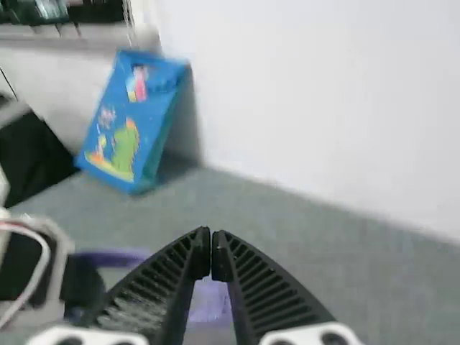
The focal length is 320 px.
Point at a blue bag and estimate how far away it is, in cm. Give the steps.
Location: (123, 144)
Opposite edges: (111, 184), (151, 53)
Apparent size = √((151 − 111)² + (184 − 53)²) = 137 px
Actual size ≈ 26.9 cm
Depth = focal length × actual size ÷ apparent size = 320 × 26.9 ÷ 137 = 62.8 cm
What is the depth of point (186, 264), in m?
0.106
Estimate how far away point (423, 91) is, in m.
0.391
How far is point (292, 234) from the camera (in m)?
0.487
